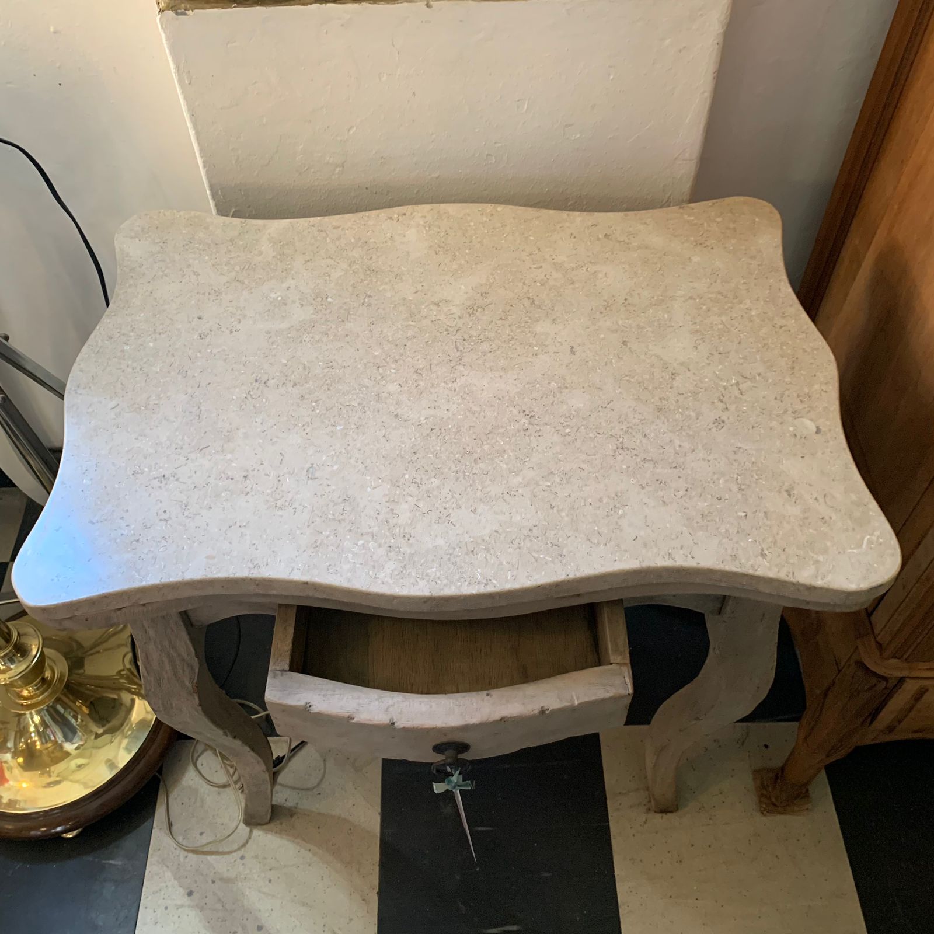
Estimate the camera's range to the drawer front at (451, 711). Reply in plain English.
Relative to the camera, the drawer front at (451, 711) sits at a depth of 103.5 centimetres.

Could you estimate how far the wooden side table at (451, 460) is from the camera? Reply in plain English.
The wooden side table at (451, 460) has a depth from the camera of 104.1 centimetres.

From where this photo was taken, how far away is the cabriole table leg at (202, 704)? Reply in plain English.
In this image, the depth of the cabriole table leg at (202, 704) is roughly 121.7 centimetres.

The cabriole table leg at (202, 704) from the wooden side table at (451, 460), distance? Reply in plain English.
The segment joining the cabriole table leg at (202, 704) and the wooden side table at (451, 460) has a length of 40.8 centimetres.

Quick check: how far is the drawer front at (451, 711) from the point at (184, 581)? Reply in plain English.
The estimated distance from the point at (184, 581) to the drawer front at (451, 711) is 26.2 centimetres.

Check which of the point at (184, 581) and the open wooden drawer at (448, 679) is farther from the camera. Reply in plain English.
Of the point at (184, 581) and the open wooden drawer at (448, 679), the one sitting further away is the open wooden drawer at (448, 679).

